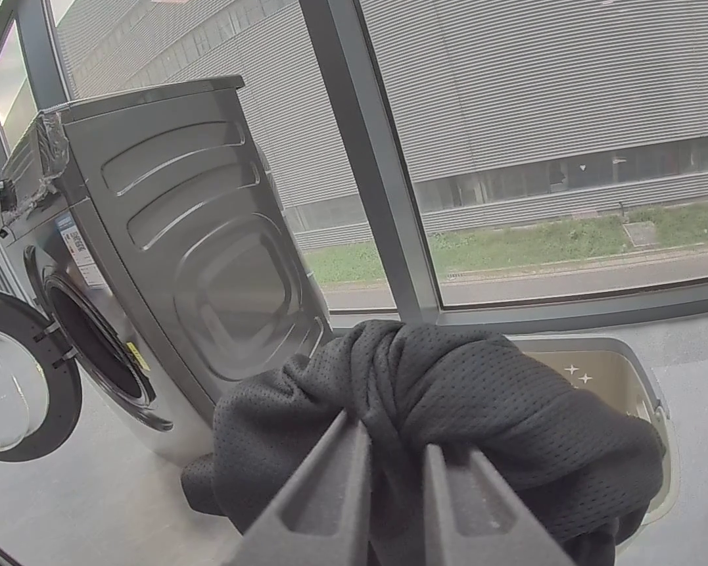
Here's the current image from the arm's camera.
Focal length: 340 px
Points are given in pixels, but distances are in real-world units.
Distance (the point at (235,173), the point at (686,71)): 980mm
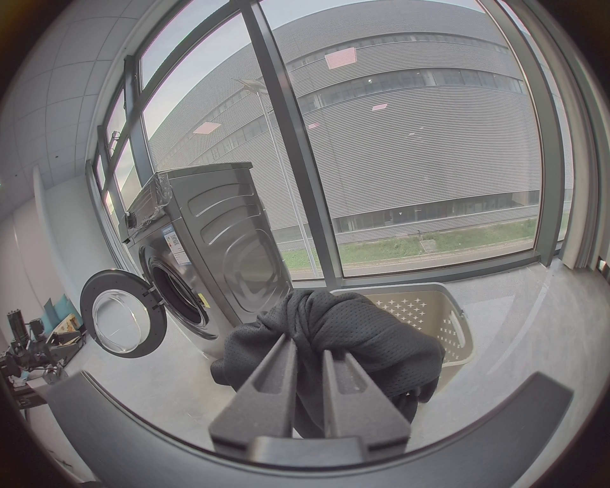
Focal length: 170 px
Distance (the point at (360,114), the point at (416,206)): 516mm
